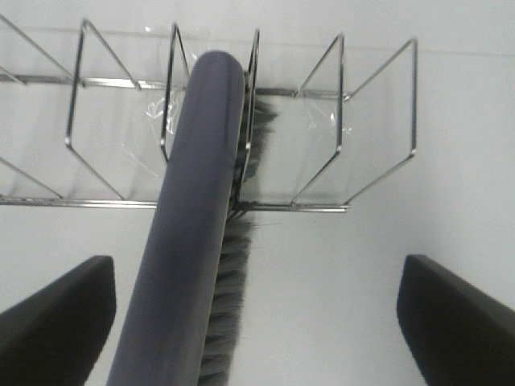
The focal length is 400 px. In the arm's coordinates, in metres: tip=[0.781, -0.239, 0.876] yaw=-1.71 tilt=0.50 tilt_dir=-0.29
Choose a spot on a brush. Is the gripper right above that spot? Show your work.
Brush: pixel (189, 233)
Going straight down, the gripper lands at: (234, 254)
Error right in the picture ≈ -0.023 m
Error up in the picture ≈ 0.014 m
Picture right, in the arm's axes = (cos(yaw), sin(yaw)) = (cos(-1.71), sin(-1.71)) = (-0.139, -0.990)
Picture up, in the arm's axes = (-sin(yaw), cos(yaw)) = (0.990, -0.139)
Move = error right × picture right + error up × picture up = -0.023 × (-0.139, -0.990) + 0.014 × (0.990, -0.139) = (0.017, 0.021) m
Target = tip + move = (0.781, -0.239) + (0.017, 0.021) = (0.798, -0.218) m
Distance to move = √(0.017² + 0.021²) = 0.027 m
Lined up (within 0.02 m)? 0.027 ≥ 0.02, so no
